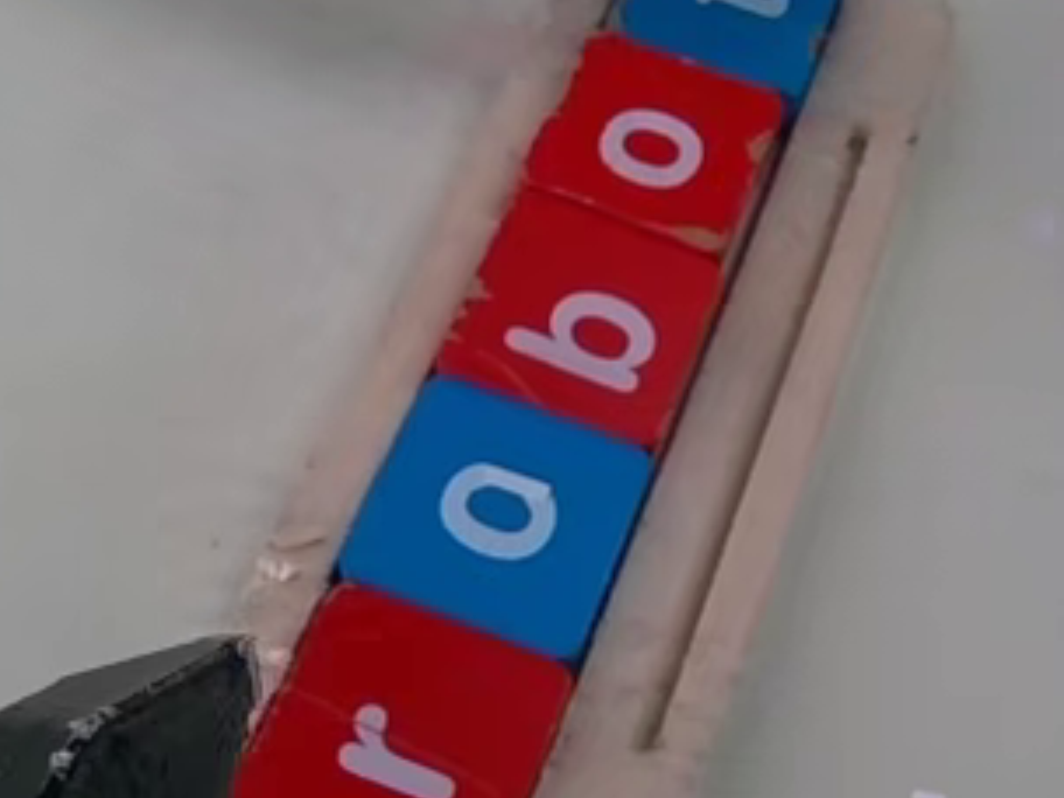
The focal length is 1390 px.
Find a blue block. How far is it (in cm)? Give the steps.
Location: (502, 505)
Endpoints: (383, 469), (617, 561)
Apparent span = sqrt((617 - 383)^2 + (561 - 469)^2) = 251 px
True span ≈ 3.1 cm
Distance = focal length * true span / apparent span = 1390 * 3.1 / 251 = 17.2 cm
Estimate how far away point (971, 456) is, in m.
0.19
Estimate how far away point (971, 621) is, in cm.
18.2
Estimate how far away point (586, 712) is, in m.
0.17
